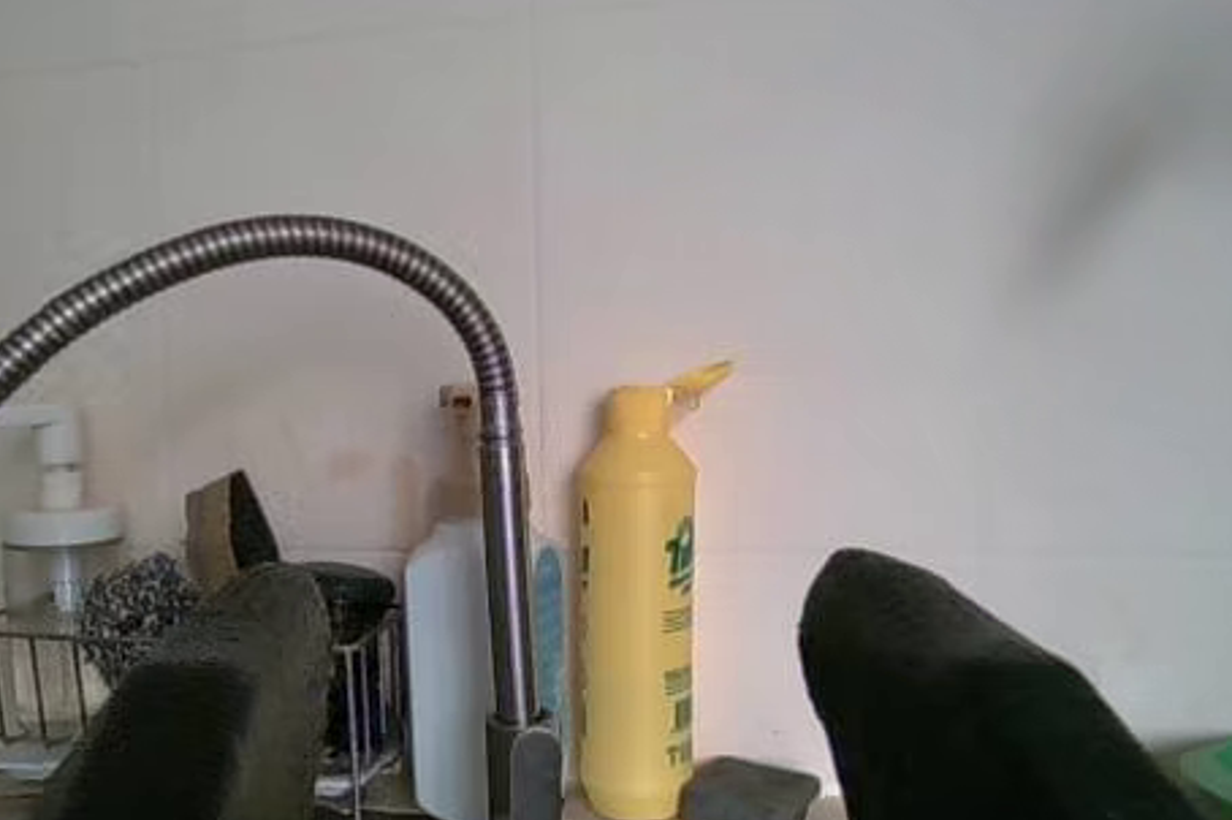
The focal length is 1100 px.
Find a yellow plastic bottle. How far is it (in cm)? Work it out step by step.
Position in the image: (636, 479)
Edge pixels: (614, 818), (658, 385)
Apparent size = sqrt((658 - 614)**2 + (818 - 385)**2) = 435 px
True size ~ 18.5 cm
Depth = focal length * true size / apparent size = 1100 * 18.5 / 435 = 46.8 cm
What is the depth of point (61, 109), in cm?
54.7
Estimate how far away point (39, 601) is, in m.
0.529
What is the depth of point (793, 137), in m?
0.468
